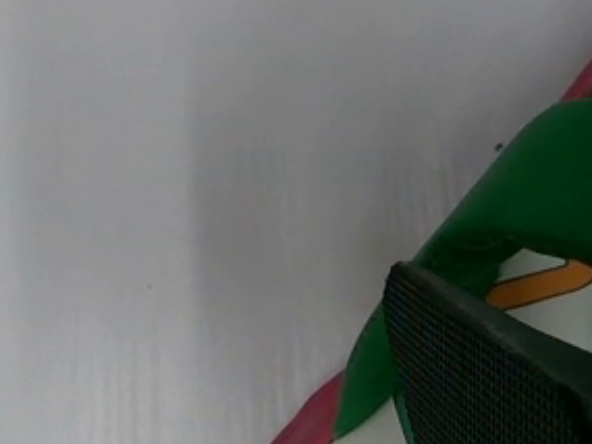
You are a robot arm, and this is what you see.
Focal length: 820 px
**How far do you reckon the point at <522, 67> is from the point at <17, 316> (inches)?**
About 7.1 in apart.

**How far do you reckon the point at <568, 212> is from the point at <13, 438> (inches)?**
About 8.2 in apart.

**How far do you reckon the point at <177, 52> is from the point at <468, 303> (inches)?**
About 6.5 in apart.

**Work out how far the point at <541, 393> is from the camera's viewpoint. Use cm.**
Its depth is about 9.7 cm.

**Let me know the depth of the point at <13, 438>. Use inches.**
Somewhere near 10.9 in.

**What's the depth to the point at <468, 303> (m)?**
I'd estimate 0.126 m.

